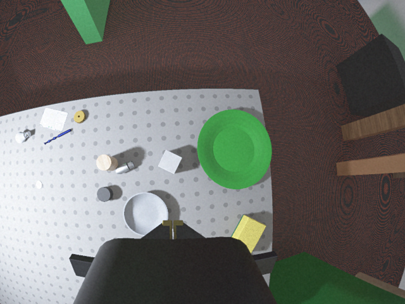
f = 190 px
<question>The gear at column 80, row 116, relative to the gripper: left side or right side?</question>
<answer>Left, I think.</answer>
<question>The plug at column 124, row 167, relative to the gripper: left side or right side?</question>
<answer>Left, I think.</answer>
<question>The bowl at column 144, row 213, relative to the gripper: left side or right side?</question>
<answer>Left, I think.</answer>
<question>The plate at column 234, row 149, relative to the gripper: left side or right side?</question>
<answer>Right, I think.</answer>
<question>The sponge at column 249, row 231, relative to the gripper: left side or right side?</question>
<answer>Right, I think.</answer>
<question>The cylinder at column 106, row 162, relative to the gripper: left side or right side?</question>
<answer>Left, I think.</answer>
